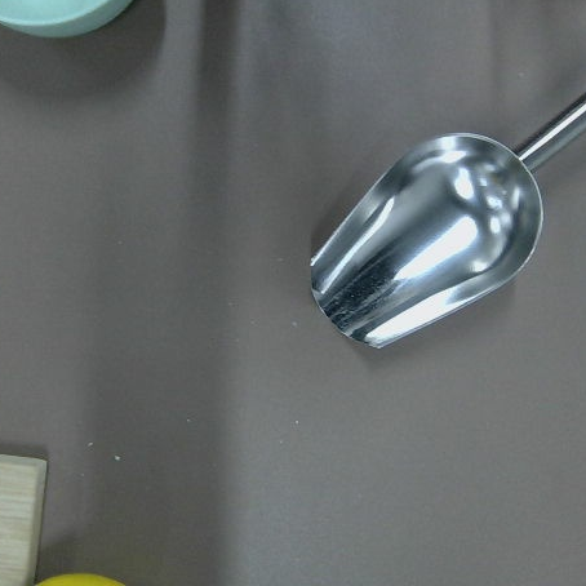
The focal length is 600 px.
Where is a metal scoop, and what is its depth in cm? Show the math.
Position in the image: (447, 227)
Edges: (461, 134), (526, 261)
Apparent span = sqrt((526 - 461)^2 + (261 - 134)^2) = 143 px
True span: about 8.5 cm
Distance from the camera = focal length * true span / apparent span = 600 * 8.5 / 143 = 35.7 cm
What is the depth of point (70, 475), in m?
0.385
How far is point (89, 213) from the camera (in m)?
0.396
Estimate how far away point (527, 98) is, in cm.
40.0
